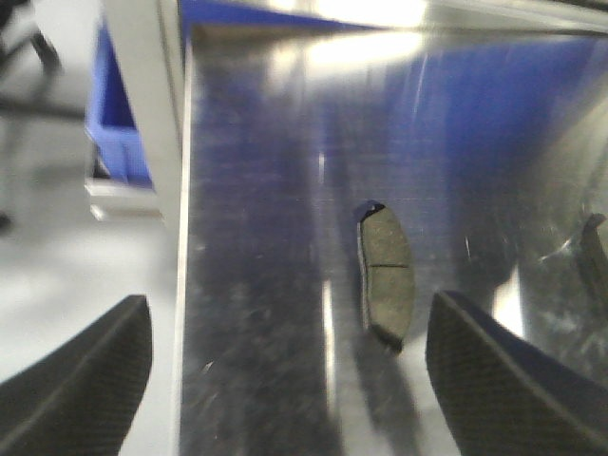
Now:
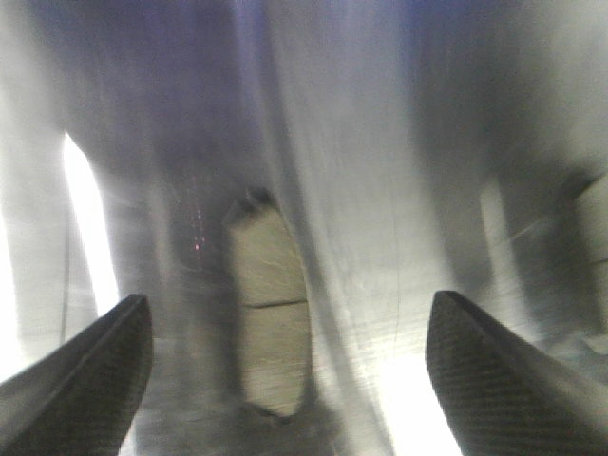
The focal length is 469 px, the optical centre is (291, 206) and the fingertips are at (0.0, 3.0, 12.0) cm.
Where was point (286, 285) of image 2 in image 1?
[396, 254]
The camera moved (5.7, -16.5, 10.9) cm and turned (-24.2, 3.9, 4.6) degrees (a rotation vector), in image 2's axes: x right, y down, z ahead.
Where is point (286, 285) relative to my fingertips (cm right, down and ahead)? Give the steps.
Same point in image 1: (396, 254)
Lens distortion: small
With the camera's turn undone = (396, 254) rotated by (24.2, -3.9, -4.6) degrees = (362, 43)
Disparity in y = 43 - 285 = -242 px
Pixels from centre = 43 - 206 = -163 px
Depth = (focal length * move down - pixels from centre * move ahead) / disparity = (469 * (-16.5) - (-163) * 10.9) / (-242) = (-7738.5 - (-1776.7)) / (-242) = -5961.8 / (-242) = 24.6 cm
Right of the camera = (x - centre x) * depth / focal length = (286 - 291) * 24.6 / 469 = -0.3 cm
Down from the camera = (y - centre y) * depth / focal length = (285 - 206) * 24.6 / 469 = 4.1 cm
Offset = (right, down, depth) - fingertips = (-0.3, 4.1, 24.6) - (0.0, 3.0, 12.0) = (-0.3, 1.1, 12.6) cm
Between the fingers? no
